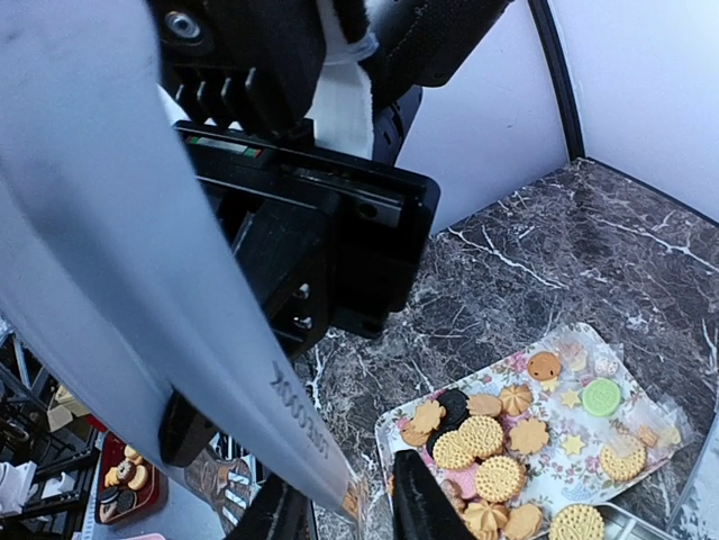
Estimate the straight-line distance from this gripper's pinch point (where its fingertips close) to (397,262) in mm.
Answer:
62

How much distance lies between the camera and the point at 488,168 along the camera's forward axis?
2.421 feet

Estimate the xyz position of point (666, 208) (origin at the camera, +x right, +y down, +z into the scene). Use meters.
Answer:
(0.529, -0.103, 0.483)

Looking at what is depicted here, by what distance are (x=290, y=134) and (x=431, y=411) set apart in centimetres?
37.7

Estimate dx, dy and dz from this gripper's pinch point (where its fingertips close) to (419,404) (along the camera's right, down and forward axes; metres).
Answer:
(0.086, 0.111, 0.352)

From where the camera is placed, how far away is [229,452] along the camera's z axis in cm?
51.2

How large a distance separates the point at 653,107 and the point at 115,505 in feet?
3.712

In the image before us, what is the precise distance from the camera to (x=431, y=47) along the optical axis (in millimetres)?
126

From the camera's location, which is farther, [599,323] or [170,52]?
[599,323]

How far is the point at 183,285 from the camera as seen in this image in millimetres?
41

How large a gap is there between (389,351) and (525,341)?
197 millimetres

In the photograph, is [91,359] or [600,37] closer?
[91,359]

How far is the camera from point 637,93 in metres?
0.481

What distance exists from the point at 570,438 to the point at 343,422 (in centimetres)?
28.8

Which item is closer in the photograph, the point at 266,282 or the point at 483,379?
the point at 266,282

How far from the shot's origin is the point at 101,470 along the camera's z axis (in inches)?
22.54

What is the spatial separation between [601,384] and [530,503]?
15.0 cm

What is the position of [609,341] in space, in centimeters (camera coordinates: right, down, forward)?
(31.8, 8.6, 39.1)

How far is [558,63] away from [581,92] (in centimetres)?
7.5

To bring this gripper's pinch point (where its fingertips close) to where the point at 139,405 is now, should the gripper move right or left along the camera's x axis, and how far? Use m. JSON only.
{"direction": "left", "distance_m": 0.049}

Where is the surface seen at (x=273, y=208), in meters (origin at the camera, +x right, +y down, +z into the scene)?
(-0.020, -0.016, 0.100)

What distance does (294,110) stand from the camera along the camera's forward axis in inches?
2.95

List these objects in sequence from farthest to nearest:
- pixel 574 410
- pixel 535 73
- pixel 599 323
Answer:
pixel 535 73 → pixel 599 323 → pixel 574 410

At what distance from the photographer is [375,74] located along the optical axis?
3.74 inches

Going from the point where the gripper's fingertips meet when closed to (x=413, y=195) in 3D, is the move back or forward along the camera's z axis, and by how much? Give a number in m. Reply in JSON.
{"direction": "forward", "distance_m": 0.018}

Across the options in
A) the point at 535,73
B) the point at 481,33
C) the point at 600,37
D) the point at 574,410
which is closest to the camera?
the point at 481,33

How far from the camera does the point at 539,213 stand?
0.633m
